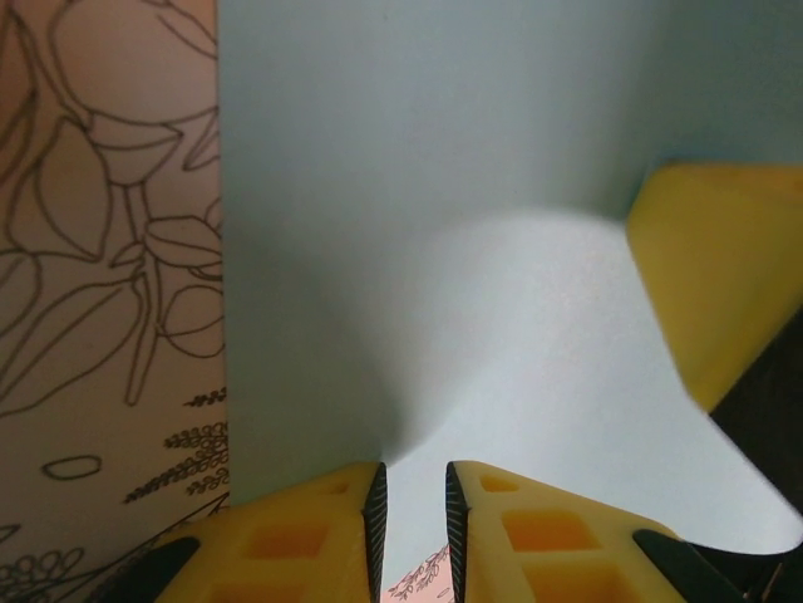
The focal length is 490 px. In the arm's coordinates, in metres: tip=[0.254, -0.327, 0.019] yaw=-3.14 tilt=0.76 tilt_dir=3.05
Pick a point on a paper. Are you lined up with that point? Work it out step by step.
Paper: at (439, 189)
Where the gripper would land, going straight down: (395, 465)
Gap right in the image ≈ 0.010 m
Gap up in the image ≈ 0.054 m
Image right, in the arm's axes = (cos(yaw), sin(yaw)) = (cos(-3.14), sin(-3.14)) = (-1.000, -0.002)
Image up, in the arm's axes = (-sin(yaw), cos(yaw)) = (0.002, -1.000)
Move = gap right * image right + gap up * image up = 0.010 * (-1.000, -0.002) + 0.054 * (0.002, -1.000) = (-0.010, -0.054) m
New position = tip + move = (0.254, -0.327) + (-0.010, -0.054) = (0.244, -0.381) m
Distance to move = sqrt((-0.010)^2 + (-0.054)^2) = 0.055 m
Lined up (within 0.02 m)? 0.055 >= 0.02, so no
